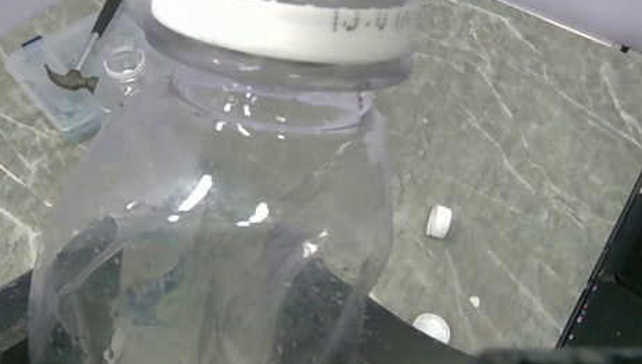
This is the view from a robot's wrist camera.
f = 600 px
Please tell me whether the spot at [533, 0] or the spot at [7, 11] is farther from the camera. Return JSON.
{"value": "spot at [533, 0]"}
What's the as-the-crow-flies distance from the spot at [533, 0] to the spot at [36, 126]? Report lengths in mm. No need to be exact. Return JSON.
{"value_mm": 689}
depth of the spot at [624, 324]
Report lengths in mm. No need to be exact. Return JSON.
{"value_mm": 573}
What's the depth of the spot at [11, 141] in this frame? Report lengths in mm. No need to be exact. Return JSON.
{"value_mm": 610}
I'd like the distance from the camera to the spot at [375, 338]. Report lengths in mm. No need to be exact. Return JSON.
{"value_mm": 86}
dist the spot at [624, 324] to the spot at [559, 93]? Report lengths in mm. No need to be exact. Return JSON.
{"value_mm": 289}
